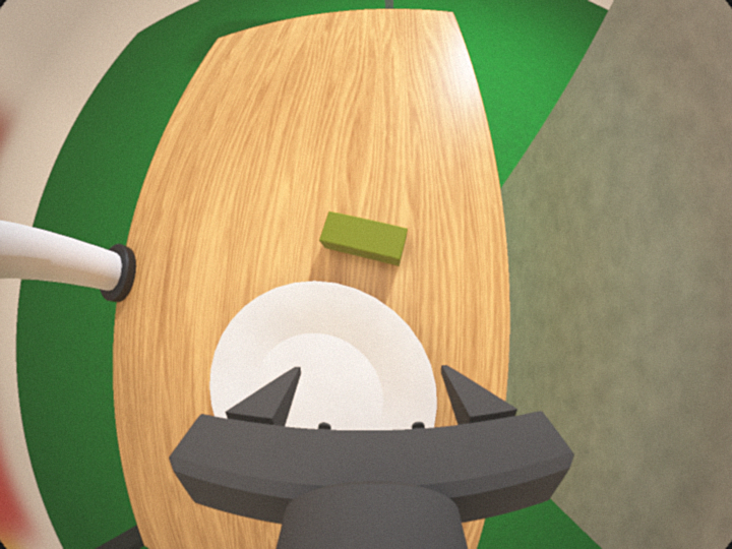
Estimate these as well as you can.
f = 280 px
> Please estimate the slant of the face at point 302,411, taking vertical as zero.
Approximately 90°
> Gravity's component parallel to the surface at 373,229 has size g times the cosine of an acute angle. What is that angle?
Approximately 90°
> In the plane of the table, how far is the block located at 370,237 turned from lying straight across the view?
Approximately 15°
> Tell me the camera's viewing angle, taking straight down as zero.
Approximately 13°
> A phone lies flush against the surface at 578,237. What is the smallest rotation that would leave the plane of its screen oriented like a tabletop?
Approximately 90°
